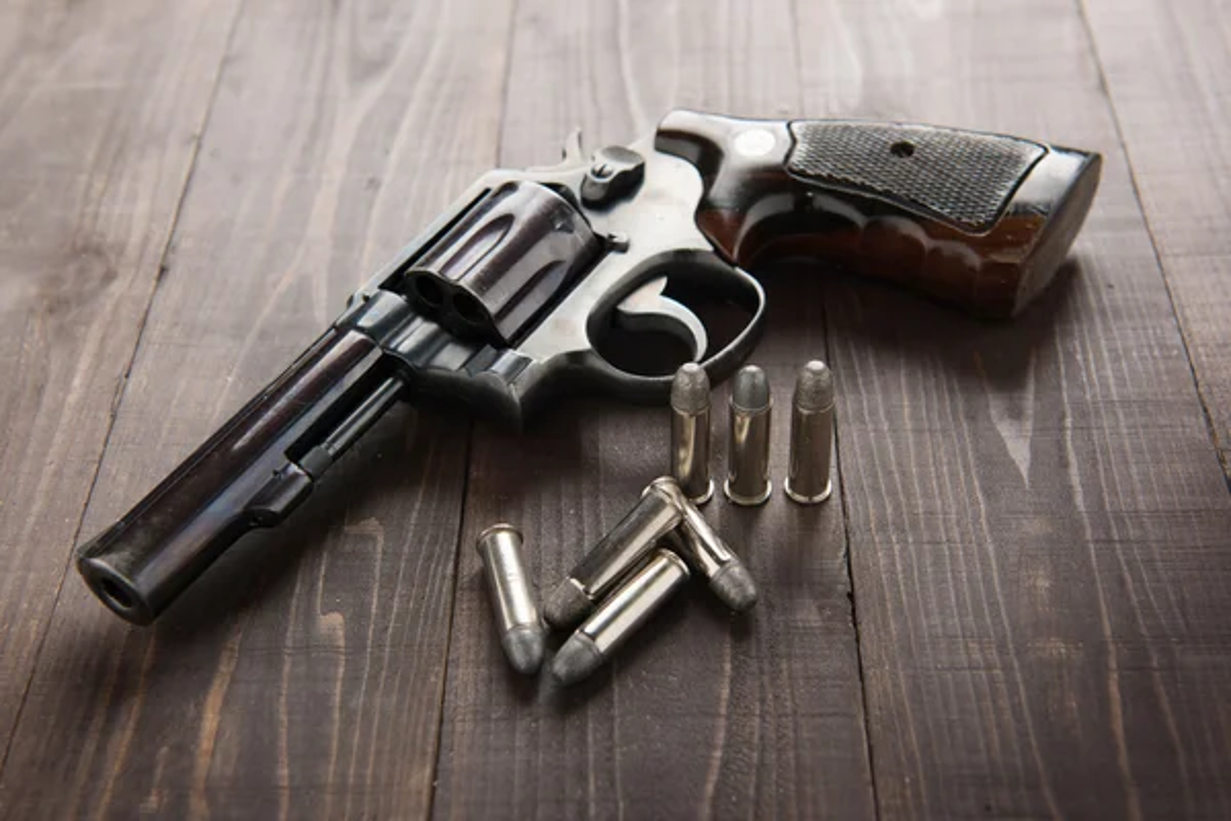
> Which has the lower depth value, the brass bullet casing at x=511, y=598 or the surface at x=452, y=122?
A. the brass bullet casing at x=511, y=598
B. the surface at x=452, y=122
A.
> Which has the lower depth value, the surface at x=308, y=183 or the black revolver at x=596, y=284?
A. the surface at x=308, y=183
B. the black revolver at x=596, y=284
B.
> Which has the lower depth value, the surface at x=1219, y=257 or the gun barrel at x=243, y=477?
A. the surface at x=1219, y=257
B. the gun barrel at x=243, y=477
B.
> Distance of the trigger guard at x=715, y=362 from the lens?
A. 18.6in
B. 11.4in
A.
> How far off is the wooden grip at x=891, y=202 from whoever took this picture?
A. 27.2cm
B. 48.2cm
B.
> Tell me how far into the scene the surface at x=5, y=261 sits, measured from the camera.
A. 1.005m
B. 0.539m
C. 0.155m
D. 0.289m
B.
